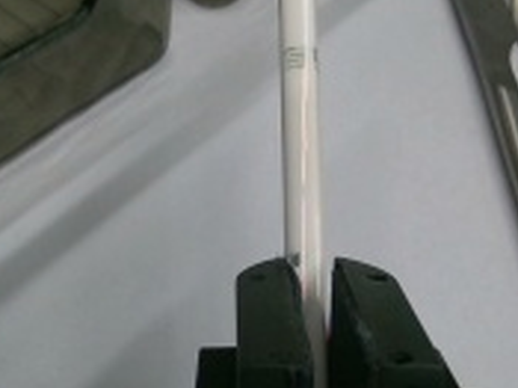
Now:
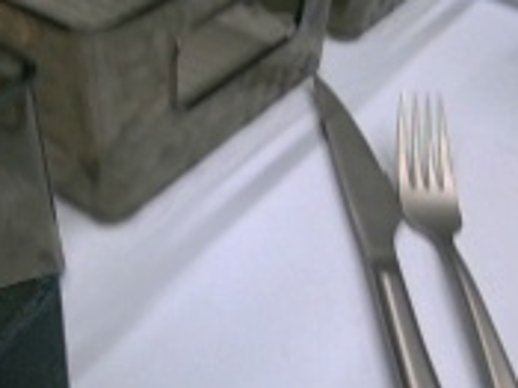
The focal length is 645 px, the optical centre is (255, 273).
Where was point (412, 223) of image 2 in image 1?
out of view
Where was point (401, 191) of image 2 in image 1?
[515, 9]
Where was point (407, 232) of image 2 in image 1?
out of view
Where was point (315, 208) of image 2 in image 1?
[425, 18]
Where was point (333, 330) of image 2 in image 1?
[448, 138]
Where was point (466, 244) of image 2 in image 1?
out of view
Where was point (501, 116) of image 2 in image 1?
out of view
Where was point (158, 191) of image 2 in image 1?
out of view
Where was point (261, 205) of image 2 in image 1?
[369, 7]
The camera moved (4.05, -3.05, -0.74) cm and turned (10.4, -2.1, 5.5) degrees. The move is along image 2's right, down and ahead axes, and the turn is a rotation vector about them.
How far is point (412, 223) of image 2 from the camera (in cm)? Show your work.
Same point in image 1: out of view, so can't triangulate
Estimated depth ≈ 24.7 cm
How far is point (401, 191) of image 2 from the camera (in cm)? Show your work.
Same point in image 1: (515, 9)
Lens distortion: small
Corrected for the turn = (515, 9) rotated by (-10.4, 2.1, -5.5) degrees = (507, 111)
Shift in x = 507 − 401 = 106 px
Pixels from centre = 507 − 255 = 252 px
Depth = (focal length × move right − pixels from centre × move ahead) ÷ shift = (645 × 4.05 − 252 × (-0.74)) ÷ 106 = (2612.25 − (-186.48)) ÷ 106 = 2798.73 ÷ 106 = 26.4 cm
